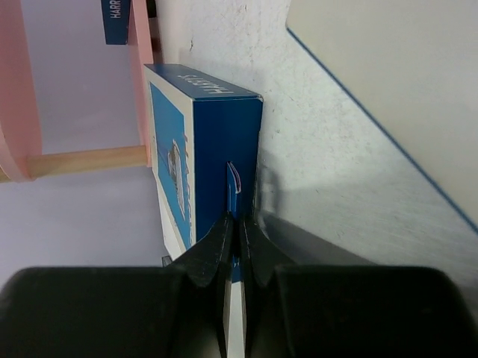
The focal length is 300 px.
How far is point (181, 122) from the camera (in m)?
0.149
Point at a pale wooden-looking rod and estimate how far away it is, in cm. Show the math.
Pixel: (125, 156)
Opposite edges: (86, 150), (88, 170)
Size in pixels = sqrt((88 - 86)^2 + (170 - 150)^2) = 20 px
Real size: about 2.8 cm
Depth = focal length * real size / size in pixels = 300 * 2.8 / 20 = 42.0 cm
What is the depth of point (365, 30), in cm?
7.8
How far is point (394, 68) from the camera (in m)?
0.072
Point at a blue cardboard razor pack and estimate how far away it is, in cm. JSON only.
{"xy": [205, 118], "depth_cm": 12.7}
